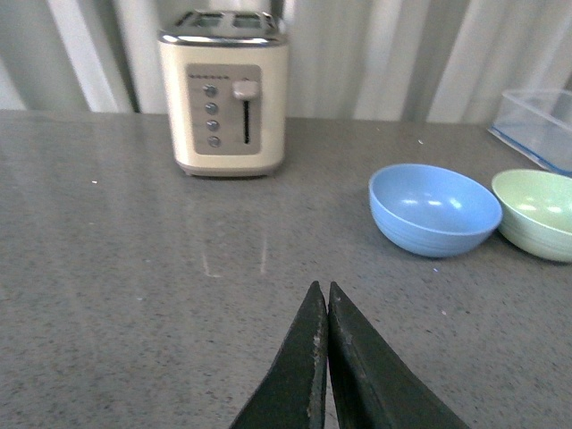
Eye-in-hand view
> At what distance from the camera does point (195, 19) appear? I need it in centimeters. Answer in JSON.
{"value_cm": 46.5}
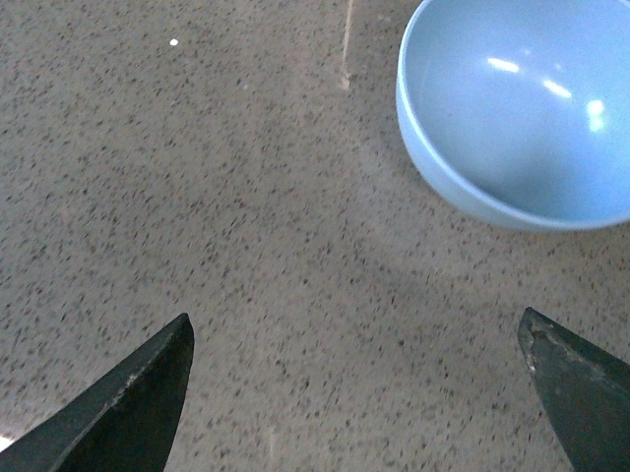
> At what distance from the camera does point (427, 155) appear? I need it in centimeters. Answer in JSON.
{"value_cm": 15.9}
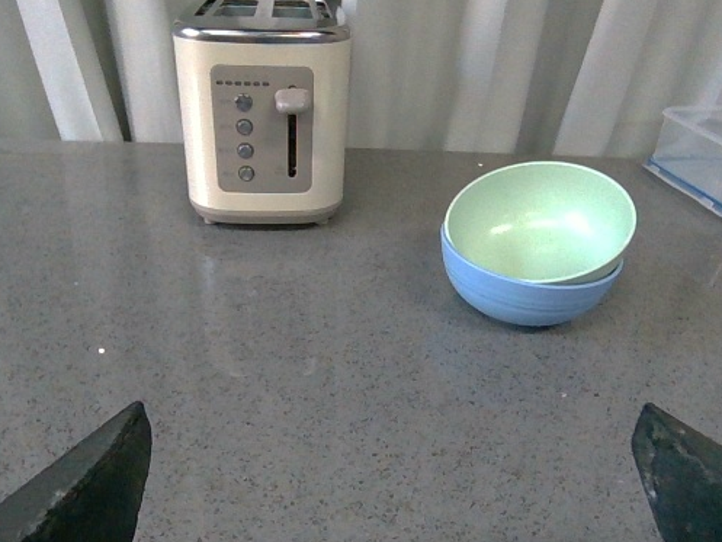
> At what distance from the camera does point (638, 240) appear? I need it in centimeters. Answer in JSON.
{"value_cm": 59.8}
